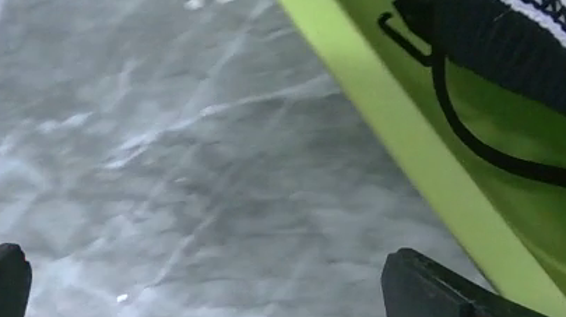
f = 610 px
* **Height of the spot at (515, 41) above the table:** 3.3 inches.
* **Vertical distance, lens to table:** 7.7 inches.
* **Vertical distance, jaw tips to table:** 1.9 inches.
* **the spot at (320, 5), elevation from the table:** 3.3 inches.
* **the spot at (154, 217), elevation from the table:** 0.0 inches.
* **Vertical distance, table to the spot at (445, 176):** 3.2 inches.
